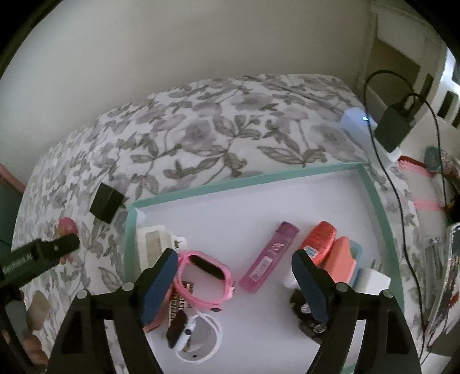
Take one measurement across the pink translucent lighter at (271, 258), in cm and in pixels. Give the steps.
Physical size ~ 1.9 cm
Edge pixels: (261, 251), (277, 263)
Size in pixels = sqrt((277 - 261)**2 + (263 - 251)**2) = 20 px
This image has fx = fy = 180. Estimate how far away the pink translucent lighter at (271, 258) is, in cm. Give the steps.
Distance = focal length * physical size / size in pixels = 180 * 1.9 / 20 = 17.1 cm
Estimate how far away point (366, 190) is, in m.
0.17
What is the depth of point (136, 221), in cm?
18.9
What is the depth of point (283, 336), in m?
0.13
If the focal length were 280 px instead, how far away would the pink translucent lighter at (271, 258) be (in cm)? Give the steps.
Distance = focal length * physical size / size in pixels = 280 * 1.9 / 20 = 26.6 cm
